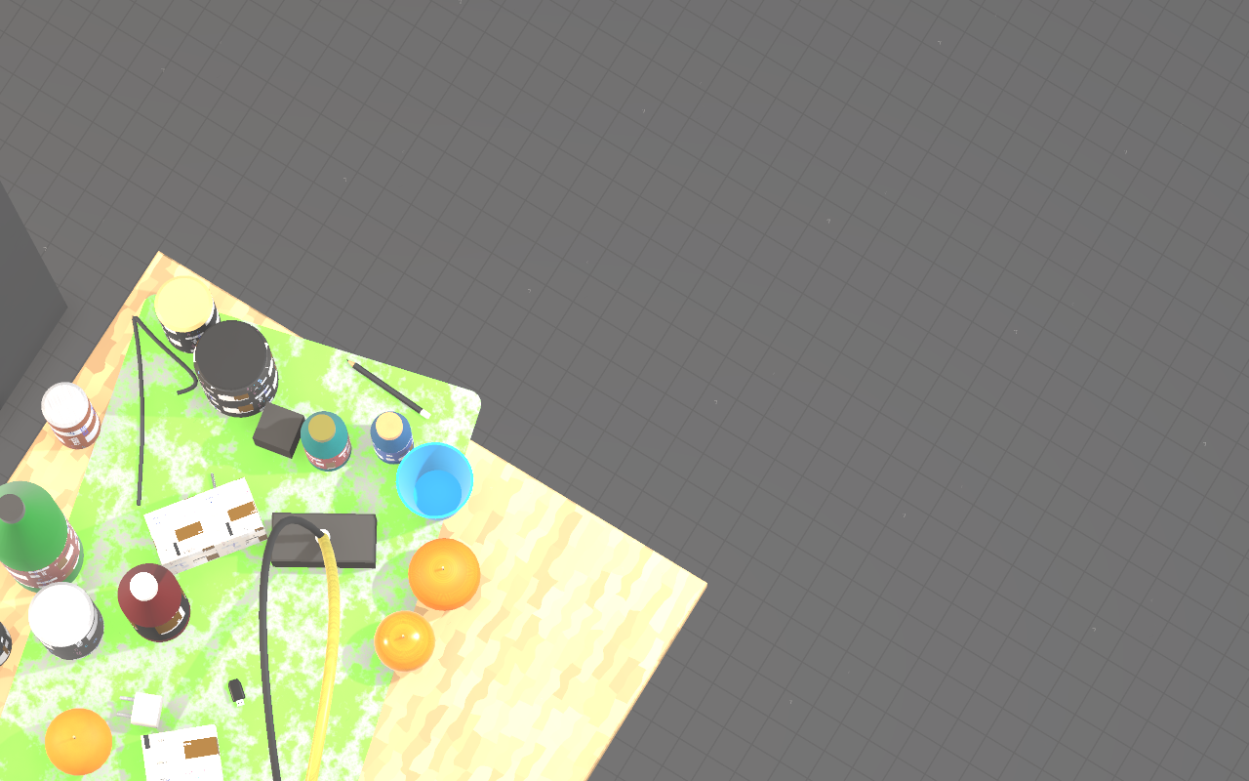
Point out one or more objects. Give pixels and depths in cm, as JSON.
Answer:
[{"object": "can", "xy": [70, 415], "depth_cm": 494.7}]

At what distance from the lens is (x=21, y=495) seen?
4785 mm

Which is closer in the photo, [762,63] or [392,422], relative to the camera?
[392,422]

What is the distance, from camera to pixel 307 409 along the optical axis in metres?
5.087

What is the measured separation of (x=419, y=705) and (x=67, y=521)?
0.452m

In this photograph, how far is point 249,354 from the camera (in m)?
4.951

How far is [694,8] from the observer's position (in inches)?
242.90

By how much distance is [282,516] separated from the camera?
501.6 centimetres

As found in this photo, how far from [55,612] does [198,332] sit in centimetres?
35.8

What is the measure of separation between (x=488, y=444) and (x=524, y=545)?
0.993 meters

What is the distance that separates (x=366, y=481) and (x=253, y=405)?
0.159 metres

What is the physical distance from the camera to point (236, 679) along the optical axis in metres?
5.014

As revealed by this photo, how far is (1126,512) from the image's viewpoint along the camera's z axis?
6.025 meters

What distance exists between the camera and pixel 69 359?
6.063 metres

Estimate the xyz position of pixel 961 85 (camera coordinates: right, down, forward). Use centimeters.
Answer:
(47.1, -42.6, 614.8)

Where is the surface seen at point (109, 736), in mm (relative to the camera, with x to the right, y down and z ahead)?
(-581, 390, 4963)

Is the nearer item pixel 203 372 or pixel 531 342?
pixel 203 372
